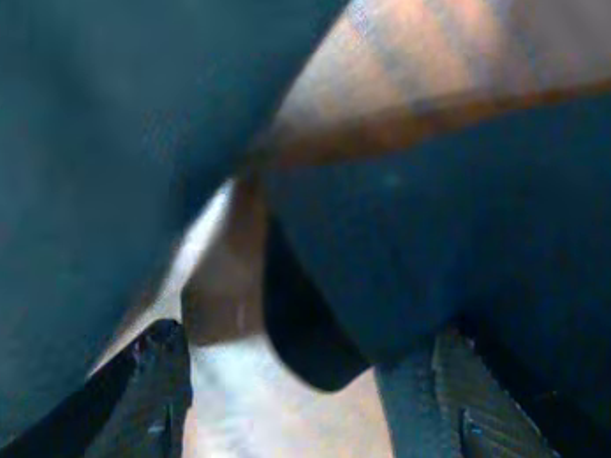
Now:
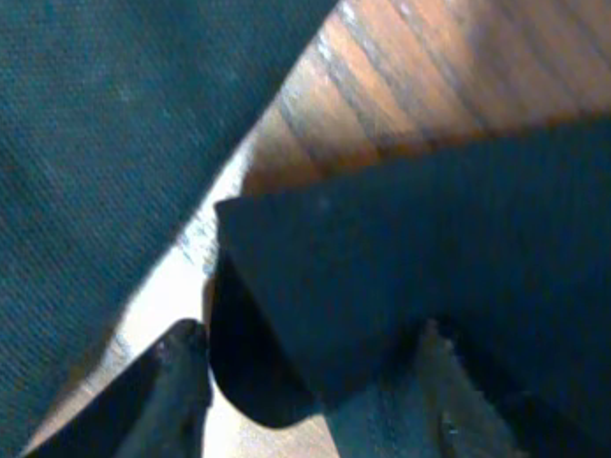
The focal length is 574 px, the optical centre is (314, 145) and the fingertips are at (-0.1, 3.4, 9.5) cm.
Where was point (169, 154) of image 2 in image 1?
[242, 59]
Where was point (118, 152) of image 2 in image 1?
[187, 57]
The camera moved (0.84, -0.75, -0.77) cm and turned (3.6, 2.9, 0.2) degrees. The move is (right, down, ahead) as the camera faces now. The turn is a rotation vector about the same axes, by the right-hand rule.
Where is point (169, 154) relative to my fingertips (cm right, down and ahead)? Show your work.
Same point in image 1: (242, 59)
Lens distortion: small
With the camera's turn undone = (242, 59) rotated by (-3.6, -2.9, -0.2) degrees = (213, 95)
Disparity in y = 95 - 154 = -59 px
Pixels from centre = 95 - 145 = -50 px
Depth = (focal length · move down - pixels from centre · move ahead) / disparity = (574 · (-0.75) - (-50) · (-0.77)) / (-59) = (-430.5 - 38.5) / (-59) = -469 / (-59) = 7.9 cm
Right of the camera = (x - centre x) · depth / focal length = (169 - 314) · 7.9 / 574 = -2.0 cm
Down from the camera = (y - centre y) · depth / focal length = (154 - 145) · 7.9 / 574 = 0.1 cm
From the fingertips = (right, down, depth) - fingertips = (-2.0, 0.1, 7.9) - (-0.1, 3.4, 9.5) = (-1.9, -3.3, -1.6) cm
Would closing now pinch that exact spot? no
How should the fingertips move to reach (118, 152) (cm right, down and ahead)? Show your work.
Same point in image 1: (187, 57)
Lens distortion: small
With the camera's turn undone = (187, 57) rotated by (-3.6, -2.9, -0.2) degrees = (157, 93)
Disparity in y = 93 - 152 = -59 px
Pixels from centre = 93 - 145 = -52 px
Depth = (focal length · move down - pixels from centre · move ahead) / disparity = (574 · (-0.75) - (-52) · (-0.77)) / (-59) = (-430.5 - 40.04) / (-59) = -470.54 / (-59) = 8.0 cm
Right of the camera = (x - centre x) · depth / focal length = (118 - 314) · 8.0 / 574 = -2.7 cm
Down from the camera = (y - centre y) · depth / focal length = (152 - 145) · 8.0 / 574 = 0.1 cm
From the fingertips = (right, down, depth) - fingertips = (-2.7, 0.1, 8.0) - (-0.1, 3.4, 9.5) = (-2.6, -3.3, -1.5) cm
Would closing now pinch that exact spot? no
